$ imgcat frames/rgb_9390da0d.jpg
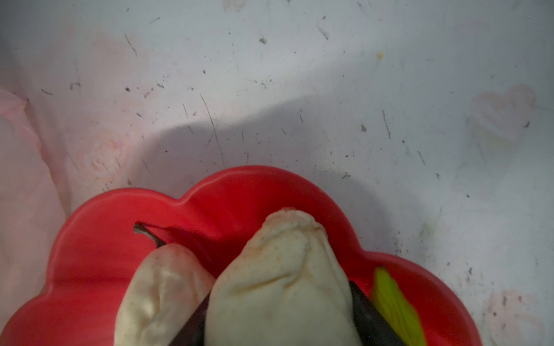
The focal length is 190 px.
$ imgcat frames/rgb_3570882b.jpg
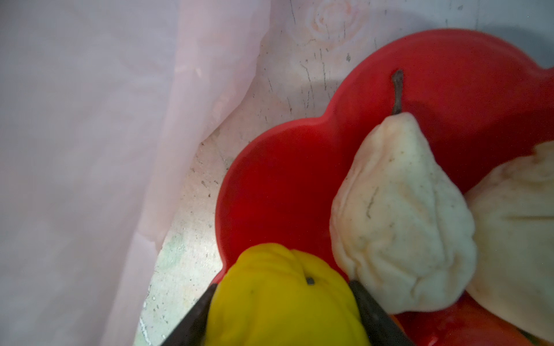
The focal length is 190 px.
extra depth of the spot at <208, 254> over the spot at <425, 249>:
8.7 cm.
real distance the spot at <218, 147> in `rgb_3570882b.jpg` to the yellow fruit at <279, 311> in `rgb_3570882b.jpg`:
12.3 cm.
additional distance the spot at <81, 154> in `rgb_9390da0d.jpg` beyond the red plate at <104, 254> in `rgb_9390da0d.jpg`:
4.3 cm.
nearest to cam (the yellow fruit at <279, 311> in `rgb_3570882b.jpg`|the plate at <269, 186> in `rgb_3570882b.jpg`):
The yellow fruit.
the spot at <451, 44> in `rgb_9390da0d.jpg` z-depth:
12.8 cm.
